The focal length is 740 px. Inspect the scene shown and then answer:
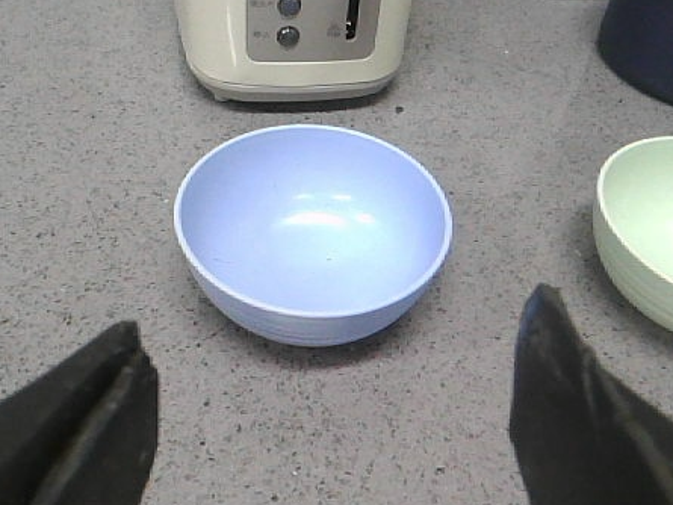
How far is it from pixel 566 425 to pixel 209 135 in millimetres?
413

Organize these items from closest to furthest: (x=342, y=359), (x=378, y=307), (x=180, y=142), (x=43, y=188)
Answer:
(x=378, y=307) < (x=342, y=359) < (x=43, y=188) < (x=180, y=142)

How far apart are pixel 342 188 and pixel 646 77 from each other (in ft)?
0.923

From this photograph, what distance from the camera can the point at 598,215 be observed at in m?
0.382

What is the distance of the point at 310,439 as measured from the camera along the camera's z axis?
33.5 centimetres

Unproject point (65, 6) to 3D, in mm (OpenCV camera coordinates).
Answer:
(-212, -193, 580)

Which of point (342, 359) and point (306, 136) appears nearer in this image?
point (342, 359)

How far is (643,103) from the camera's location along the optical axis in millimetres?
548

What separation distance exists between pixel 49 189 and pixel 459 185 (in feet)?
0.806

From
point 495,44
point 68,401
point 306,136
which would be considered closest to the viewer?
point 68,401

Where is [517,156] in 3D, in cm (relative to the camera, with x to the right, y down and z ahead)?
(12.1, -6.4, 49.1)

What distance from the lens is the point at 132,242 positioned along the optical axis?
41.0cm

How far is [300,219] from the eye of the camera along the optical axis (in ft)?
1.357

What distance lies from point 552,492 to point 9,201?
0.392 metres

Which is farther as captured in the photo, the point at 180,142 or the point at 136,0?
the point at 136,0

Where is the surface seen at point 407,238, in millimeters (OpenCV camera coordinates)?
(37, -8, 388)

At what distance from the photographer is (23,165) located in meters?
0.447

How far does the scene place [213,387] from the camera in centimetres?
35.0

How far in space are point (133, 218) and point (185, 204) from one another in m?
0.077

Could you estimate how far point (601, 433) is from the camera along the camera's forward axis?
8.9 centimetres

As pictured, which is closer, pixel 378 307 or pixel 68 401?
pixel 68 401

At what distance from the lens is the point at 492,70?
1.852ft

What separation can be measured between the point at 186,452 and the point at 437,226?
6.12 inches
